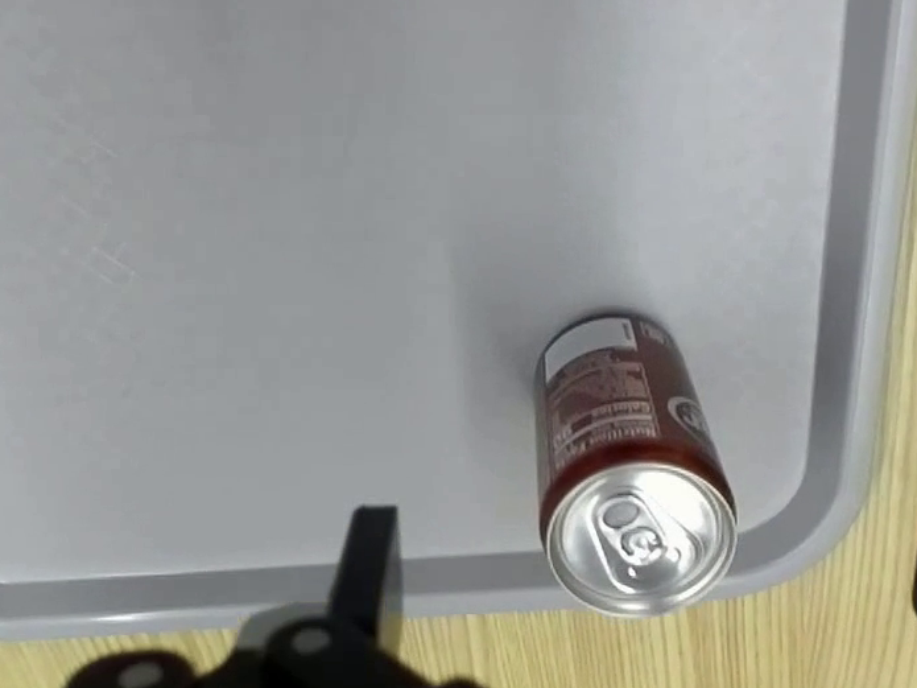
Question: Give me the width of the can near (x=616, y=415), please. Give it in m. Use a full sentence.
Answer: The breadth of the can near (x=616, y=415) is about 0.05 m.

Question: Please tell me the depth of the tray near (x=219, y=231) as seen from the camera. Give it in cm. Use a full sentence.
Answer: The camera sees the tray near (x=219, y=231) at a depth of 34 cm.

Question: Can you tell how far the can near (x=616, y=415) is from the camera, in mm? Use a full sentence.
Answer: The can near (x=616, y=415) appears at a camera distance of 284 mm.

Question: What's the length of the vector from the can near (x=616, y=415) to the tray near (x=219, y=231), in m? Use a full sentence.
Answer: The distance of the can near (x=616, y=415) from the tray near (x=219, y=231) is about 0.16 m.

